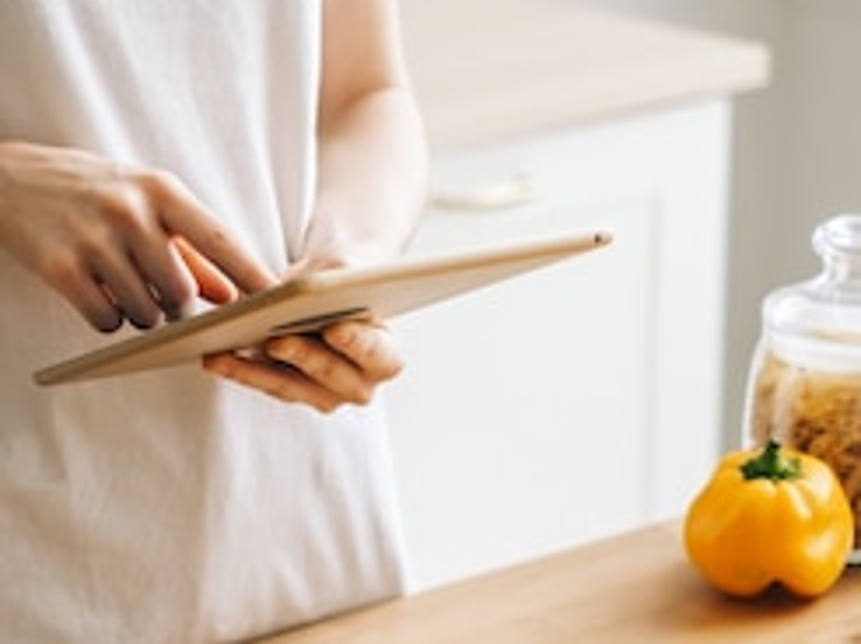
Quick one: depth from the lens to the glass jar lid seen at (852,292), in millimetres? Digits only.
2207
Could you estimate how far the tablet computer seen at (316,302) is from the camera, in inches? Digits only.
75
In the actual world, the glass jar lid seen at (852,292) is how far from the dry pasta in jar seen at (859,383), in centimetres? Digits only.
4
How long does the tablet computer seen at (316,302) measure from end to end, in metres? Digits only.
0.25
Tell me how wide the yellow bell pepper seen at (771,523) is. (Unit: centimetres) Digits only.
8
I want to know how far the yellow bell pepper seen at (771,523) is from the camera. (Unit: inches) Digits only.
85
